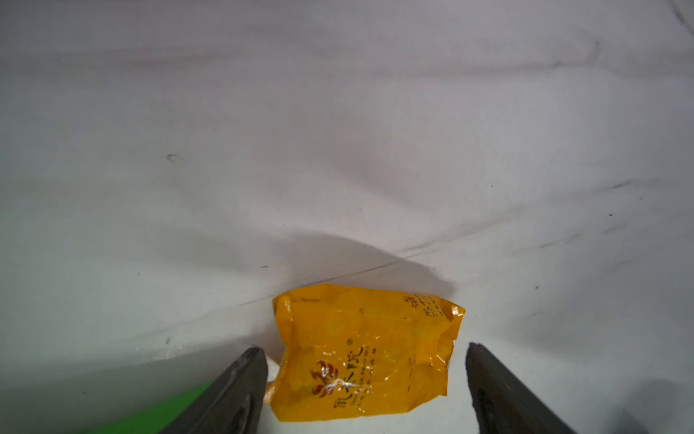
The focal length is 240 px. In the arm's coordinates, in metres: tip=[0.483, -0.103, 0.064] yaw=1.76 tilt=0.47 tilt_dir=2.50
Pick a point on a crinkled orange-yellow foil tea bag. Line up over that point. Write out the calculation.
Crinkled orange-yellow foil tea bag: pixel (369, 341)
Where the gripper would land: (341, 329)
Gap right in the image ≈ 0.014 m
Gap up in the image ≈ -0.008 m
Image right, in the arm's axes = (cos(yaw), sin(yaw)) = (cos(1.76), sin(1.76)) = (-0.188, 0.982)
Image up, in the arm's axes = (-sin(yaw), cos(yaw)) = (-0.982, -0.188)
Move = gap right · image right + gap up · image up = 0.014 · (-0.188, 0.982) + (-0.008) · (-0.982, -0.188) = (0.005, 0.015) m
Goal = tip + move = (0.483, -0.103) + (0.005, 0.015) = (0.488, -0.088) m
Distance to move = √(0.005² + 0.015²) = 0.016 m
Lined up before the move (within 0.02 m)? 0.016 < 0.02, so yes
